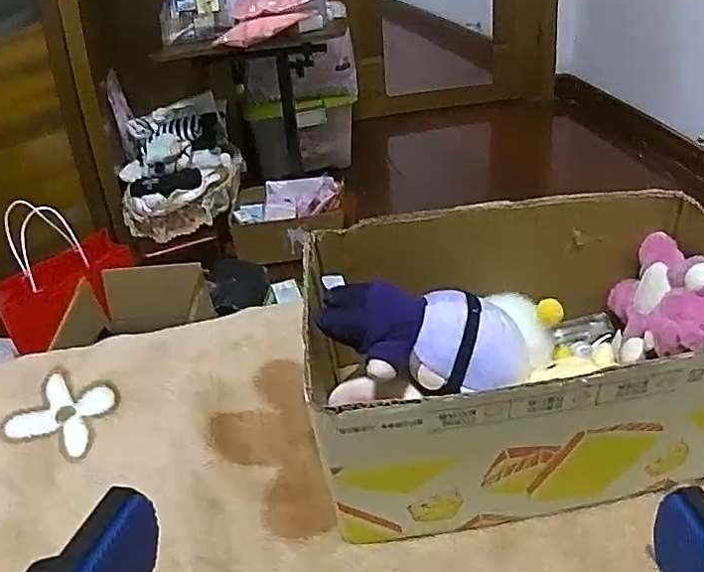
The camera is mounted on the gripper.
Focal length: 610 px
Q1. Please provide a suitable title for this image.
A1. Soft Toys in an Open Carton

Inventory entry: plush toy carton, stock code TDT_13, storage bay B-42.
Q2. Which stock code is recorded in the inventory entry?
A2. The recorded stock code is TDT_13.

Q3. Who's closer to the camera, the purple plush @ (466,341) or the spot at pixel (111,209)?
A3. purple plush @ (466,341)

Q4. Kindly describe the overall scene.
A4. An open cardboard box holding several plush toys rests on a tan blanket with a floral pattern. Behind it, a red paper bag, further boxes, a basket of fabric items and a small table stand on a glossy reddish-brown floor. The tips of two dark blue gripper fingers appear at the lower edge of the view.

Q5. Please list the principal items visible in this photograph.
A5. Cardboard boxes, plush toys, blanket, red bag, basket, plastic bin

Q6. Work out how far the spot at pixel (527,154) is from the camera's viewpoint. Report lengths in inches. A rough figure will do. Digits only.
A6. 70

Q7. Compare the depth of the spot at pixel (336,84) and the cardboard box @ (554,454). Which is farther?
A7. spot at pixel (336,84)

